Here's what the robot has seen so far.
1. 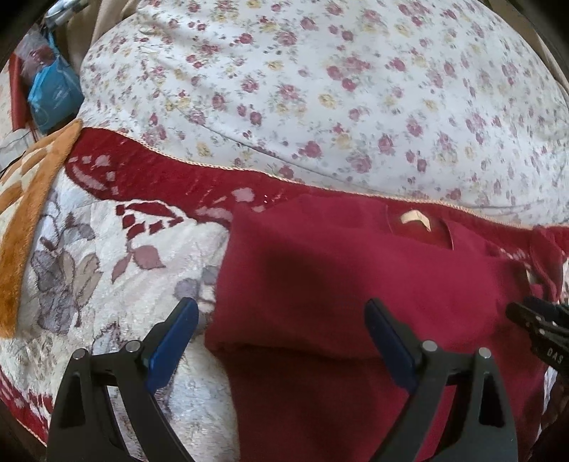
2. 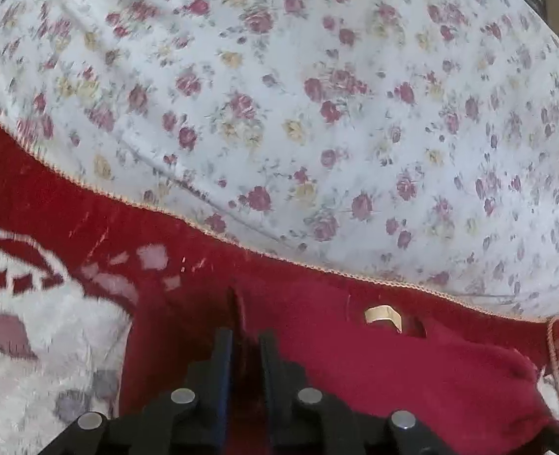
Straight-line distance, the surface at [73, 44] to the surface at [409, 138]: 0.403 m.
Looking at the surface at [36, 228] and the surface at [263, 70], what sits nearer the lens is the surface at [36, 228].
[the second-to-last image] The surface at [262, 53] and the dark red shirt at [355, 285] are 0.363 m apart.
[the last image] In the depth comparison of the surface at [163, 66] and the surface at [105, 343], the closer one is the surface at [105, 343].
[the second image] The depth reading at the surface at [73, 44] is 0.244 m.
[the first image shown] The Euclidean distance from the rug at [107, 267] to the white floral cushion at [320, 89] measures 0.372 m.
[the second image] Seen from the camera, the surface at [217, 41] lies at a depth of 0.285 m.
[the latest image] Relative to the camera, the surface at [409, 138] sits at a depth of 0.315 m.
